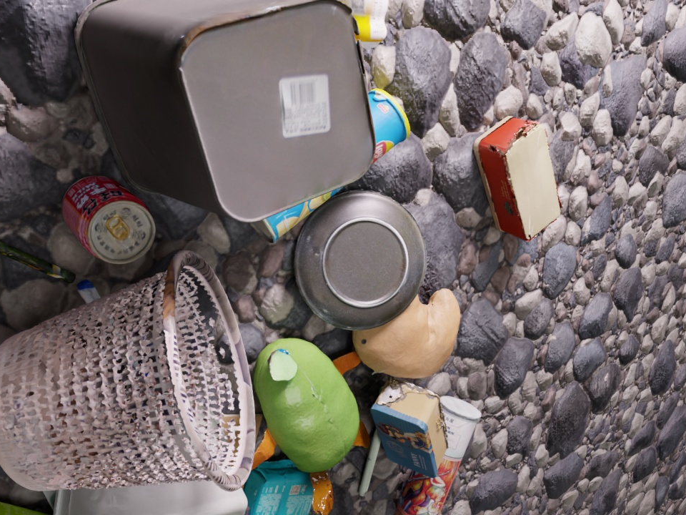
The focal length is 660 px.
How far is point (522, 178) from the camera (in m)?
0.911
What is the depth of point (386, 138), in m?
0.717
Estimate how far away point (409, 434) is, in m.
0.924
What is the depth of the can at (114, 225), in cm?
62.2
